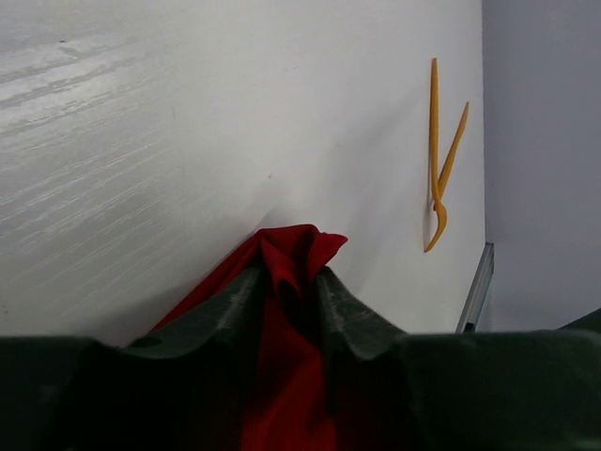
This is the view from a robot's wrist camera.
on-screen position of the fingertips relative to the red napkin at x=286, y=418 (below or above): Above.
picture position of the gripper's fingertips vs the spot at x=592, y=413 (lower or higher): Higher.
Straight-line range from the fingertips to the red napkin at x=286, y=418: 6.4 cm.
